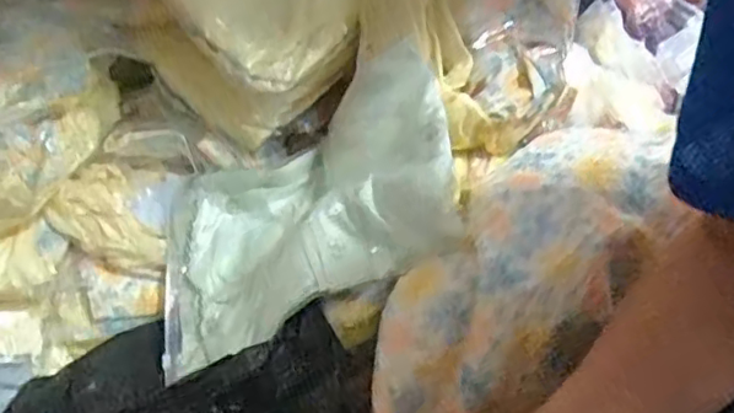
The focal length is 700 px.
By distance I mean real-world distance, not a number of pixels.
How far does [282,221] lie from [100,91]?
0.222m

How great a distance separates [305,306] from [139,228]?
21.9 centimetres

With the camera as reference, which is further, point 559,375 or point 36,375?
point 36,375

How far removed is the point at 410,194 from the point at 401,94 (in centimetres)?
12.7

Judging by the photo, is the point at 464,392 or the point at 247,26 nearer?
the point at 464,392

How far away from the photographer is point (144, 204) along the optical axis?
65.3cm

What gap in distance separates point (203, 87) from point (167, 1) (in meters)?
0.082

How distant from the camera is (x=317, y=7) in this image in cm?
65.5

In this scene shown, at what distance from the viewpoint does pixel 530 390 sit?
0.487 metres

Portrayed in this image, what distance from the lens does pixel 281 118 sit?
0.678m

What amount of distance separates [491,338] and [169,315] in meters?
0.286

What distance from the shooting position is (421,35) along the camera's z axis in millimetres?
611

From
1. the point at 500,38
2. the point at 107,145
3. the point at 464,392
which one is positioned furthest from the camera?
the point at 107,145

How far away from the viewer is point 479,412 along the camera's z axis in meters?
0.480

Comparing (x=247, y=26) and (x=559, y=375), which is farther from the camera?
(x=247, y=26)

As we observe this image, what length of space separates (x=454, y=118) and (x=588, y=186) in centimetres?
15.4

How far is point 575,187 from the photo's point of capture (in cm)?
48.8

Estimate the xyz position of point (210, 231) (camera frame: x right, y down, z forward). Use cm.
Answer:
(-14.1, 2.3, 63.2)

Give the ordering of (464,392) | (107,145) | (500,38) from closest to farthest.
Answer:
(464,392) → (500,38) → (107,145)

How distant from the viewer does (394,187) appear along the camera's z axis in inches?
19.81

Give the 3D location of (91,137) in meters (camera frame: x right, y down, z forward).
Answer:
(-0.265, -0.067, 0.675)

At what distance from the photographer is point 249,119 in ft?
2.179

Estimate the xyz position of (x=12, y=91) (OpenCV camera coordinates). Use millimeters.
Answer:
(-306, -99, 608)
